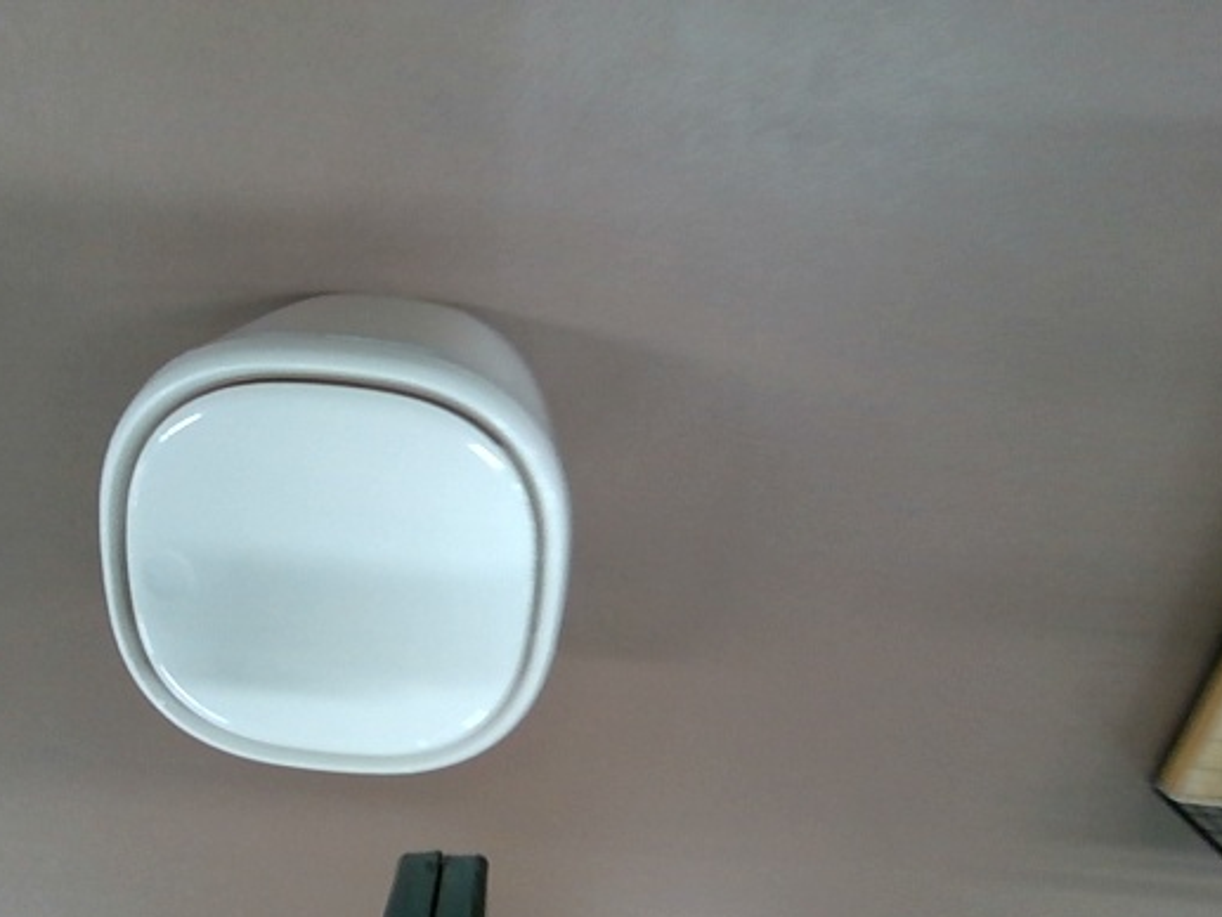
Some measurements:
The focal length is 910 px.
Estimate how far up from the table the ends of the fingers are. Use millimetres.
The tips are 247 millimetres up.
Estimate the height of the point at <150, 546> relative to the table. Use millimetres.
It's 137 millimetres up.
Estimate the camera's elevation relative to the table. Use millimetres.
The camera is at 365 millimetres.
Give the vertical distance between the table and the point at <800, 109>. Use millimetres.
It's 0 millimetres up.
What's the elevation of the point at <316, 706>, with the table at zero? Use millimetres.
Its height is 138 millimetres.
